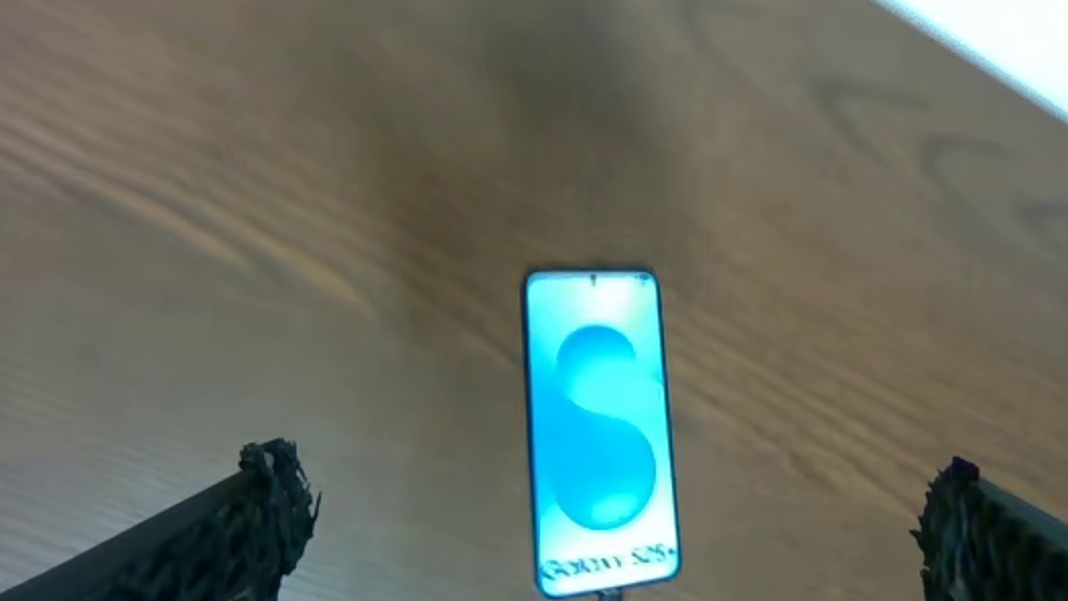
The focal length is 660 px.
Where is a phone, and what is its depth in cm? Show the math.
Location: (610, 539)
Edges: (594, 270), (609, 588)
Apparent span = √((609 − 594)² + (588 − 270)²) = 318 px
Physical span ≈ 15.7 cm
Distance = focal length × physical span ÷ apparent span = 660 × 15.7 ÷ 318 = 32.6 cm
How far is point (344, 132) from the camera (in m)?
0.324
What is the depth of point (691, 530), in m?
0.348
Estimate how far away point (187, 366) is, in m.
0.281
